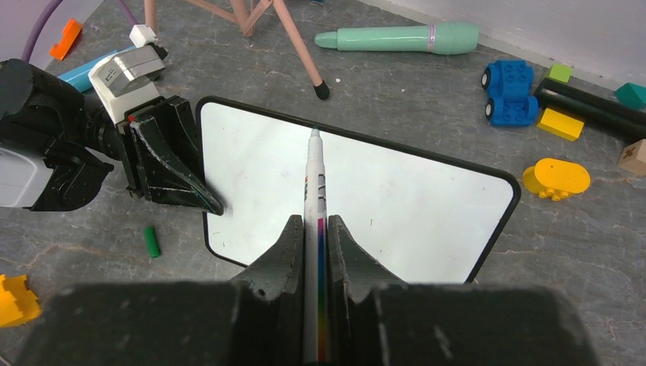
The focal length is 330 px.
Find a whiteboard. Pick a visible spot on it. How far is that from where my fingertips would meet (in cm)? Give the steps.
Where the fingertips would meet: pixel (318, 222), depth ~ 14.9 cm
Whiteboard: pixel (423, 203), depth ~ 29.5 cm
Ahead = object depth - fingertip depth = 29.5 - 14.9 = 14.6 cm
Right of the fingertips ~ 9.3 cm
Down from the fingertips ~ 0.1 cm
Distance = sqrt(ahead**2 + right**2 + down**2) = sqrt(14.6**2 + 9.3**2 + 0.1**2) = 17.3 cm
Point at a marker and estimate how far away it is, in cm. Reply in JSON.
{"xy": [315, 216], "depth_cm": 13.4}
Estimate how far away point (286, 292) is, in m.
0.07
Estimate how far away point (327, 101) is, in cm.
49.0
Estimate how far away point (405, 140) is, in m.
0.46
